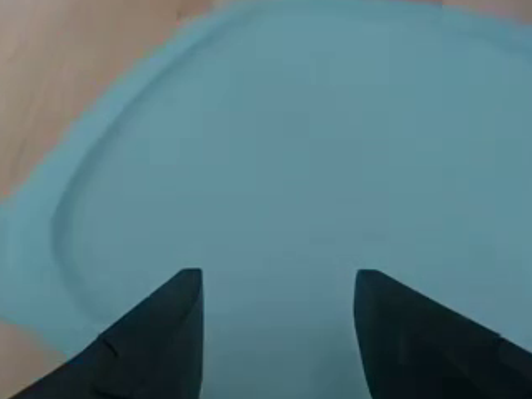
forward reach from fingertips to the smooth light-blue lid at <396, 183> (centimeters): 13.6
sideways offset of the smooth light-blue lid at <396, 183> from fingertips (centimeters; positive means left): -6.3
